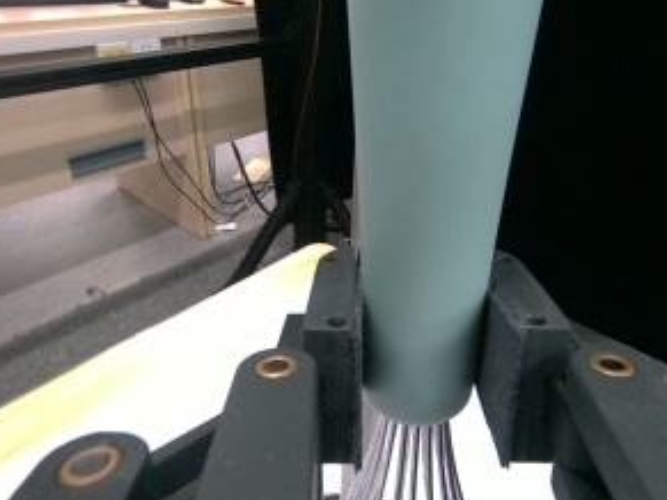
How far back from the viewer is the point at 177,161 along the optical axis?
64.12 inches

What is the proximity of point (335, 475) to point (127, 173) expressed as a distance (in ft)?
6.26

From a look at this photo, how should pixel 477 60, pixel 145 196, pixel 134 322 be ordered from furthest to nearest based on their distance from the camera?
pixel 145 196 → pixel 134 322 → pixel 477 60

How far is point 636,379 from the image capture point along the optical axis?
0.06m

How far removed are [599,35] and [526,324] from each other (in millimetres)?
602

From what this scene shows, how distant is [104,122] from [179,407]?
1213 mm

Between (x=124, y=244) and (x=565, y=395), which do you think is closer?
(x=565, y=395)

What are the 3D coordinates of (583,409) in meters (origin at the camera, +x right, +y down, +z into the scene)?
(0.033, 0.021, 0.063)

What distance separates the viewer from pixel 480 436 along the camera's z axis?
0.40 metres

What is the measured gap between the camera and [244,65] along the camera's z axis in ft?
5.50

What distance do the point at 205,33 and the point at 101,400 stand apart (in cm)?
129.4

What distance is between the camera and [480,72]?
65 millimetres

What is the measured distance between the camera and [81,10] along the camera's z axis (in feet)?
4.56

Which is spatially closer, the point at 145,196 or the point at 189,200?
the point at 189,200

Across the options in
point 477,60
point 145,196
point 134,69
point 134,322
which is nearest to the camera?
point 477,60

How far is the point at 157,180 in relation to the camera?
6.155 feet

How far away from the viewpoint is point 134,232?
186.3cm

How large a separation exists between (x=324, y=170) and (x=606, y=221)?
36.64 inches

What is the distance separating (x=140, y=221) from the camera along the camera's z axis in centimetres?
193.8

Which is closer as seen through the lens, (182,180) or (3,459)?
(3,459)

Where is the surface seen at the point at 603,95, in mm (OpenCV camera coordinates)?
(319, -183, 568)

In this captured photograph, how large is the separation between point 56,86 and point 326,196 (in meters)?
0.71

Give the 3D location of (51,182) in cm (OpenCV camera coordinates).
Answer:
(-75.8, -18.2, 138.9)
